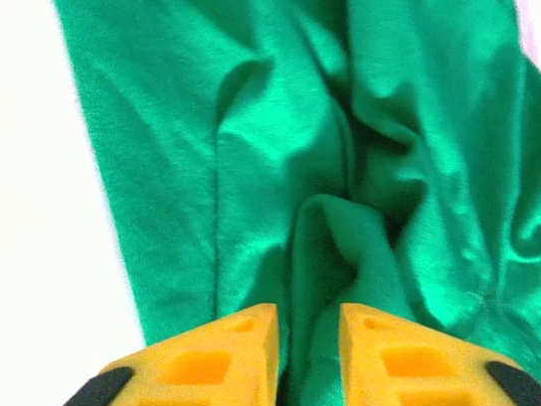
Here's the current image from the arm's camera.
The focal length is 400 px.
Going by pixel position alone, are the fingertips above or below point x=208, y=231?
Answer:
Below
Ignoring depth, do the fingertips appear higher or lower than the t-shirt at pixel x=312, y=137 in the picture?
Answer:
Lower
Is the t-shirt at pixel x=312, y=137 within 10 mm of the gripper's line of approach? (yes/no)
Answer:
No
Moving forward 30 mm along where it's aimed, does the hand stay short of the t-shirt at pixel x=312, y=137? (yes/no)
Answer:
Yes
